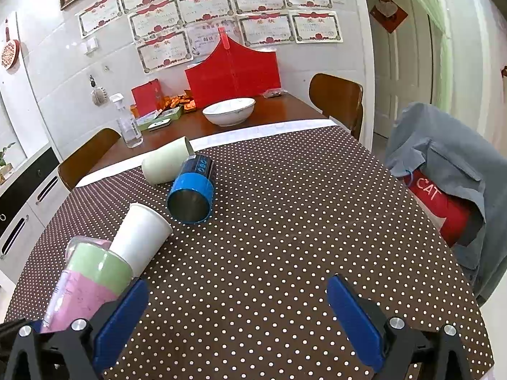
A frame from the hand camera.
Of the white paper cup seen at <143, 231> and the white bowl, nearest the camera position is the white paper cup.
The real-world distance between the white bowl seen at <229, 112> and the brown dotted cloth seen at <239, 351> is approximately 23.1 inches.
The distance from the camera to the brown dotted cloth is 7.3 inches.
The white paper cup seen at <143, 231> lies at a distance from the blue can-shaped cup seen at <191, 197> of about 3.3 inches.
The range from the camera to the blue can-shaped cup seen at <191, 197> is 12.1 inches.
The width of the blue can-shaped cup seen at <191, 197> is 2.4 inches.
